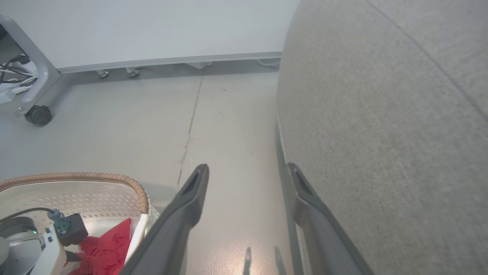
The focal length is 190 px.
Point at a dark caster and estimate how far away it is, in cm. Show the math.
Location: (38, 115)
Edges: (32, 123), (47, 107)
Size in the image = sqrt((47 - 32)**2 + (123 - 107)**2) = 22 px
Actual size ~ 5.7 cm
Depth = focal length * actual size / size in the image = 190 * 5.7 / 22 = 49.2 cm
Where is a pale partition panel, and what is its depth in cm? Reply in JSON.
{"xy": [152, 30], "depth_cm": 49.5}
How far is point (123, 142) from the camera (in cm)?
47.6
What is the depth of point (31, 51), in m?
0.502
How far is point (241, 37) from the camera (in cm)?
52.6
